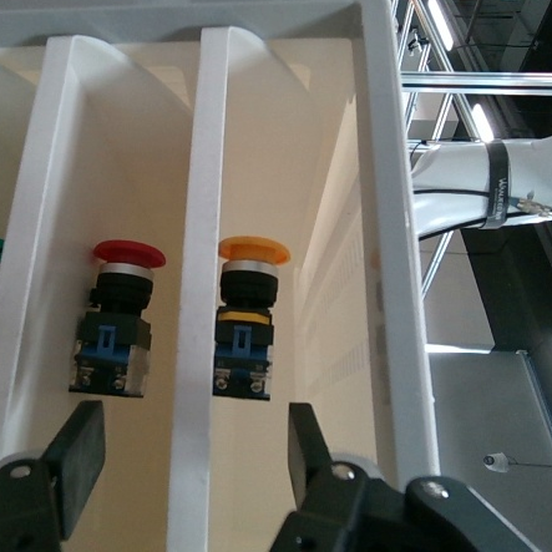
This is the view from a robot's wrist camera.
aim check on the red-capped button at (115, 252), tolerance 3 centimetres no
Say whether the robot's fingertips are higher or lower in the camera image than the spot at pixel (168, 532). In the camera image, the robot's fingertips appear higher than the spot at pixel (168, 532).
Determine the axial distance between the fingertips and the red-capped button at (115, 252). That'd be 8.9 centimetres.
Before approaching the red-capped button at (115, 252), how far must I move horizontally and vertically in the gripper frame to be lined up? Shift 4.6 centimetres left and 5.8 centimetres up.
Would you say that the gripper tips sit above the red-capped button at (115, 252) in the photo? No.
